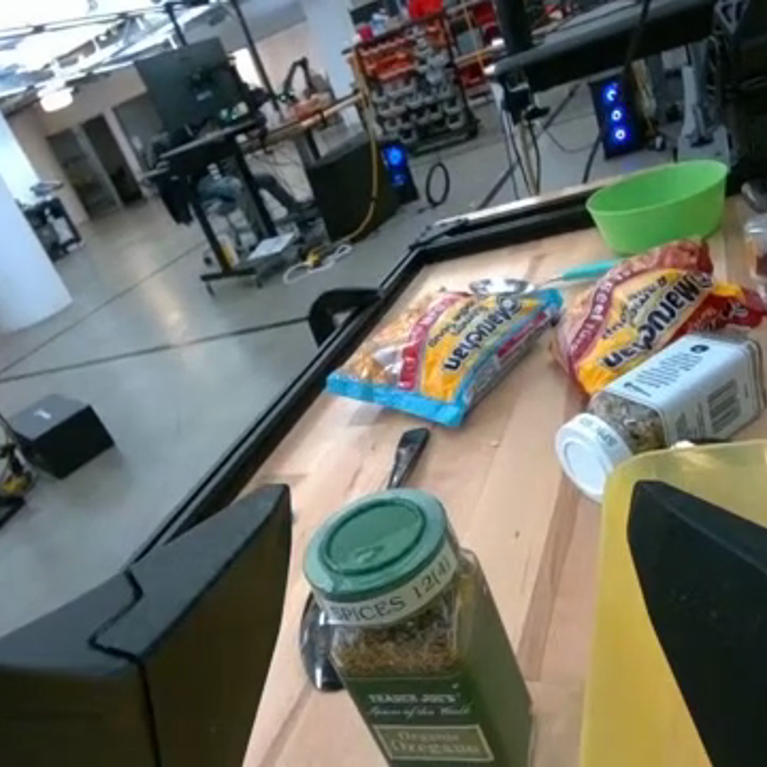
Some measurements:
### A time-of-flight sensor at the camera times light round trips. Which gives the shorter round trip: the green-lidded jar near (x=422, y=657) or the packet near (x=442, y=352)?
the green-lidded jar

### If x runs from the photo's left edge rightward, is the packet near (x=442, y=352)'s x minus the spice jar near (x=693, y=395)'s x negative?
yes

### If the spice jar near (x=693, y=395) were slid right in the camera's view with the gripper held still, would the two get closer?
no

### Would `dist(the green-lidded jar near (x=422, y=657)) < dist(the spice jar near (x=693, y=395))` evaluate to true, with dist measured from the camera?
yes

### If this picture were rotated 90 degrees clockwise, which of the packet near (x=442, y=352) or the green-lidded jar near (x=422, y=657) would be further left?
the green-lidded jar

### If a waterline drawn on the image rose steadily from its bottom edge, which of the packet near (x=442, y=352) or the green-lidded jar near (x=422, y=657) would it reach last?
the packet

